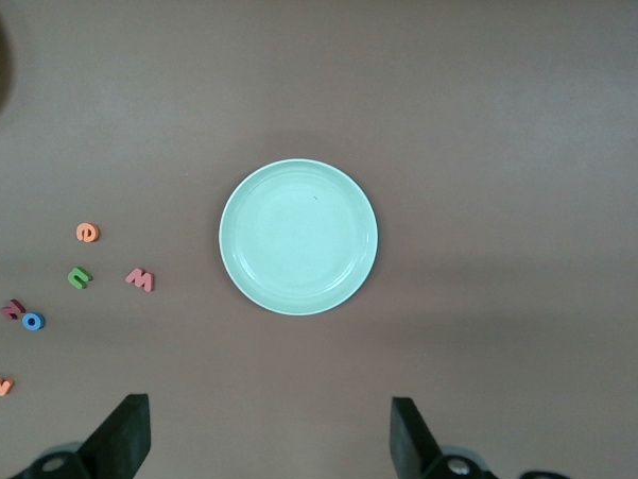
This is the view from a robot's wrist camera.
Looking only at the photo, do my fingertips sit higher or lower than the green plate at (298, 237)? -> lower
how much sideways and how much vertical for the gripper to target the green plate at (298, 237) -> 0.5 inches to the right, 1.6 inches up
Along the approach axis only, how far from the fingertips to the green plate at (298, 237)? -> ~14.9 inches
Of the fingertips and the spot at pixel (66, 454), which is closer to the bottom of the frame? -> the spot at pixel (66, 454)
